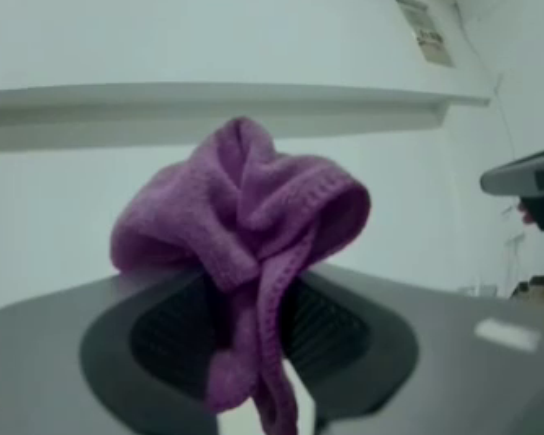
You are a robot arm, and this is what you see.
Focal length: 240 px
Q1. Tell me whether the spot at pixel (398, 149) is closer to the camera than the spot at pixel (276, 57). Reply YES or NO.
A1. NO

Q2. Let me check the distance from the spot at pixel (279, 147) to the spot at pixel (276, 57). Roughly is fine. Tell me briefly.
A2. Somewhere around 11 in.

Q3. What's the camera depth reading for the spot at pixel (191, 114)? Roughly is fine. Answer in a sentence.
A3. The spot at pixel (191, 114) sits about 25 in away.

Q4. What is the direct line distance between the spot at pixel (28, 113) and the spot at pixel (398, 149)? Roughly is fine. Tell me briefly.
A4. Estimated: 52 in.

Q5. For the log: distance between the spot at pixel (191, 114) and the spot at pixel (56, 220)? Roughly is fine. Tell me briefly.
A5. Looks like 19 in.

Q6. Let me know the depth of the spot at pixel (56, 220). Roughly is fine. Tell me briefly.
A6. About 20 in.

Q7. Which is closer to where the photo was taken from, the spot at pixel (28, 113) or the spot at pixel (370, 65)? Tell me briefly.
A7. Closer: the spot at pixel (28, 113)

